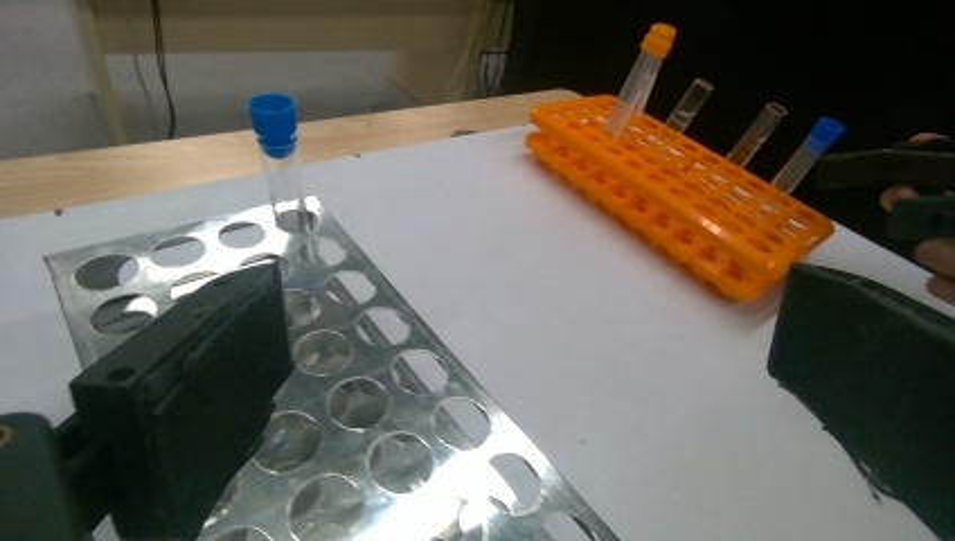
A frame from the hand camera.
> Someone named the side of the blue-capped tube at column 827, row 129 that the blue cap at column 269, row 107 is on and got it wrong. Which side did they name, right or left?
right
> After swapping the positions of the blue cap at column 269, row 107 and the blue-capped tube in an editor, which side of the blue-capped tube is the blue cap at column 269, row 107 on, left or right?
right
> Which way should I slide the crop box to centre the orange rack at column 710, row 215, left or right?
right
